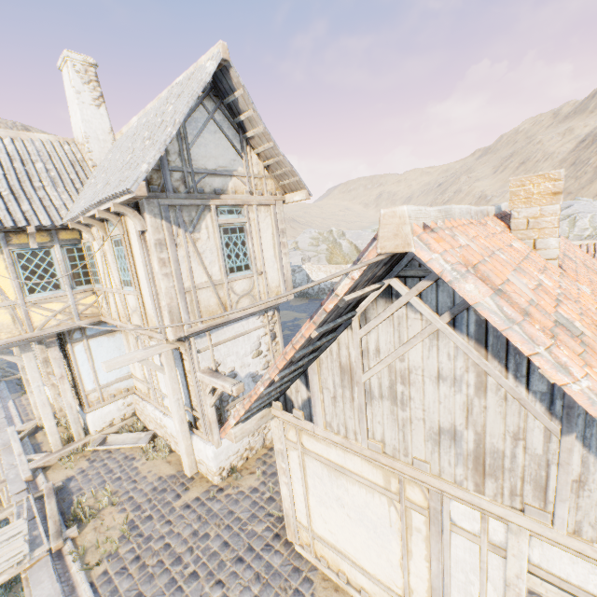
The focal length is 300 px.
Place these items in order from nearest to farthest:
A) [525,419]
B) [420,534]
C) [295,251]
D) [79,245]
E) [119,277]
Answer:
1. [525,419]
2. [420,534]
3. [119,277]
4. [79,245]
5. [295,251]

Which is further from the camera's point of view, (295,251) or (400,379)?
(295,251)

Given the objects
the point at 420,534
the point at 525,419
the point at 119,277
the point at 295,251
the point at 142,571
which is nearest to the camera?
the point at 525,419

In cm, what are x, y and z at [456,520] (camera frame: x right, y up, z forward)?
(183, -257, 346)

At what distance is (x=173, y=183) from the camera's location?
258 inches

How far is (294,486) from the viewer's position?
546 cm

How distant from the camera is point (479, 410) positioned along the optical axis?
2902 millimetres

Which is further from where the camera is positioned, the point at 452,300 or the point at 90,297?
the point at 90,297

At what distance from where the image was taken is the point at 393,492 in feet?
13.0

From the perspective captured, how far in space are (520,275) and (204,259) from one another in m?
6.17

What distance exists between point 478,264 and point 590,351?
951 millimetres

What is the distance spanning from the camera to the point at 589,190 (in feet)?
141

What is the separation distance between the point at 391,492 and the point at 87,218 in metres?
8.33

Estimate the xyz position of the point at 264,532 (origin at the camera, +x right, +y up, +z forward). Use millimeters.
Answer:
(-712, -4886, 6242)

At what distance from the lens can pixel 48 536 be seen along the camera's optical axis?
6.64m

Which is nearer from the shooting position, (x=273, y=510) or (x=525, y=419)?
(x=525, y=419)

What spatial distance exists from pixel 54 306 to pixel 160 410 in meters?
4.37

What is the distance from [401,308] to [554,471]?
74.3 inches

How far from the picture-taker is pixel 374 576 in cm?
459

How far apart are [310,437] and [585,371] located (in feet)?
12.9

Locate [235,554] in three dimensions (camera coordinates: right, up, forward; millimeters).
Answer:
(-1236, -5026, 5859)

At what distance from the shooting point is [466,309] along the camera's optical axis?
2773mm

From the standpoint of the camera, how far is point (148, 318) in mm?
7020
